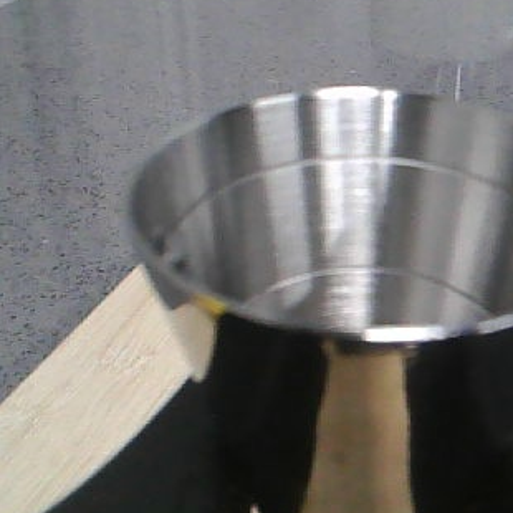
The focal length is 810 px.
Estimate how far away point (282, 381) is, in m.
0.06
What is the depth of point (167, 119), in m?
0.51
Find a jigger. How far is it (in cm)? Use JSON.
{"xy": [393, 254], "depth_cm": 10.5}
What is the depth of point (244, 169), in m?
0.10
